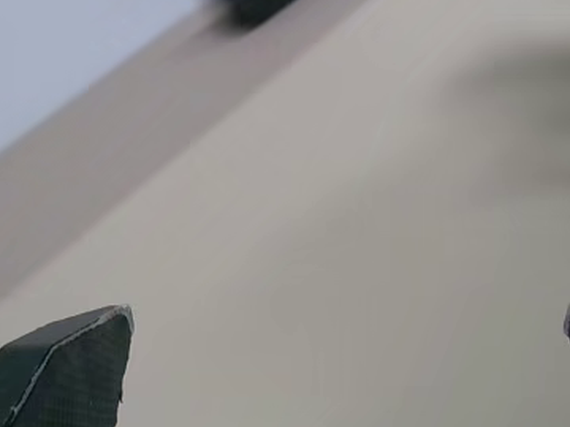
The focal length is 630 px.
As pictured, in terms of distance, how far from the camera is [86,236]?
0.376 m

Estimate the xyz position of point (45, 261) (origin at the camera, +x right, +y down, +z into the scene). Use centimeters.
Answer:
(-14.2, 2.9, 37.0)

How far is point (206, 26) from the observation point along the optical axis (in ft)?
1.998

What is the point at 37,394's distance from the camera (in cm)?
6.7

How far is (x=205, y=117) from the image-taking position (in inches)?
17.69

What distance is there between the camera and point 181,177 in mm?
392

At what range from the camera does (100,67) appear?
612 mm

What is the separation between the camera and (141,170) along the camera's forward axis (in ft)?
1.377

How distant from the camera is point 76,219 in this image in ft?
1.310

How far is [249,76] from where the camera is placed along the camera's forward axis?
18.83 inches
